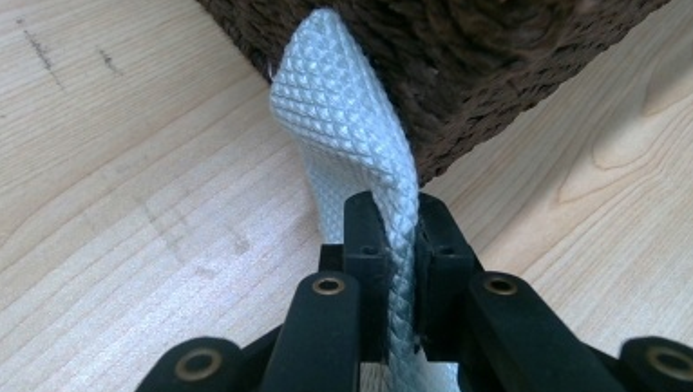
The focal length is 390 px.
[request] Let me know whether the surface at (616, 248) is farther from the camera than 0.07 metres.
[reply] Yes
[request] Checking: how far is the surface at (570, 242) from the cloth at (351, 121)? Measure in m. A rough figure will do.
[reply] Approx. 0.12 metres
[request] Any idea how far the surface at (66, 28) is from the surface at (250, 96)? Measure in m. A rough figure will do.
[reply] Approx. 0.09 metres
[request] Quick one: depth of the cloth at (351, 121)? Measure in m. A rough figure will do.
[reply] Approx. 0.09 metres
[request] How far off is the surface at (66, 107) from whoever took this picture? Measure in m. A rough figure will do.
[reply] Approx. 0.16 metres
[request] How far does the surface at (66, 28) lie from the point of view of this shot? Measure in m. A rough figure will do.
[reply] Approx. 0.17 metres
[request] Where along the depth axis is the surface at (205, 33), counting from the camera? Measure in m. A rough figure will do.
[reply] Approx. 0.18 metres
